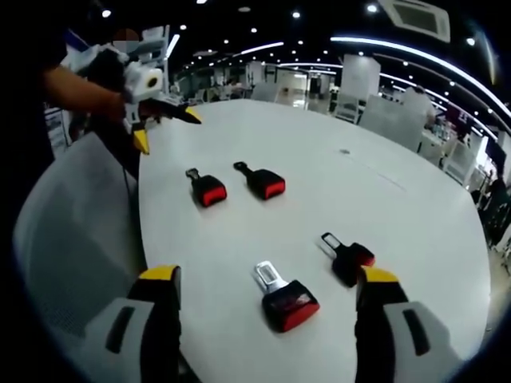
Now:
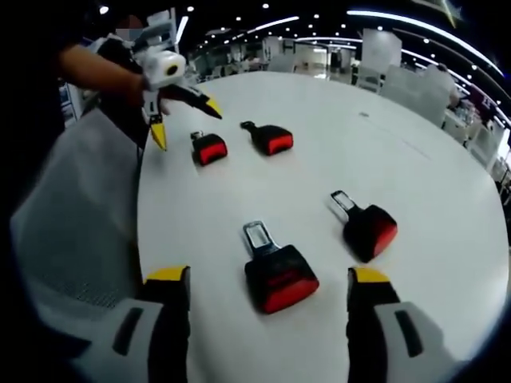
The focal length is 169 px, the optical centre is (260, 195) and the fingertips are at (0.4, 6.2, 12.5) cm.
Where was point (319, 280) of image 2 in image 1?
[319, 304]
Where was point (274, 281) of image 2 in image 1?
[288, 308]
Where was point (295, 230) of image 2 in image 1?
[294, 267]
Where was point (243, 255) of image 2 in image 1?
[257, 291]
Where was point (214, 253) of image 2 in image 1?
[231, 290]
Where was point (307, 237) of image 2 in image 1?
[304, 272]
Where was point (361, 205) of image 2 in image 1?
[345, 243]
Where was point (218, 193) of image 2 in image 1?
[224, 236]
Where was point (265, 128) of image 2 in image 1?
[260, 173]
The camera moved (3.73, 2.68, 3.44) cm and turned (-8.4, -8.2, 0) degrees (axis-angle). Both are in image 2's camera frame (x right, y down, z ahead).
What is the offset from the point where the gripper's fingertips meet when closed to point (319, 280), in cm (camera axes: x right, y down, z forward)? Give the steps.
In image 1: (319, 304)
Lens distortion: too large to triangulate
Depth ≈ 13.2 cm
Right of the camera ≈ 5.4 cm
Down from the camera ≈ 7.7 cm
From the fingertips = (right, down, depth) - fingertips = (5.4, 7.7, 13.2) - (0.4, 6.2, 12.5) = (5.0, 1.5, 0.7) cm
Between the fingers? maybe
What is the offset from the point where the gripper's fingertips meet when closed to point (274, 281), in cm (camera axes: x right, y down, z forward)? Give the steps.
In image 1: (288, 308)
Lens distortion: too large to triangulate
Depth ≈ 10.8 cm
Right of the camera ≈ 1.0 cm
Down from the camera ≈ 6.0 cm
From the fingertips = (right, down, depth) - fingertips = (1.0, 6.0, 10.8) - (0.4, 6.2, 12.5) = (0.6, -0.2, -1.7) cm
Between the fingers? yes
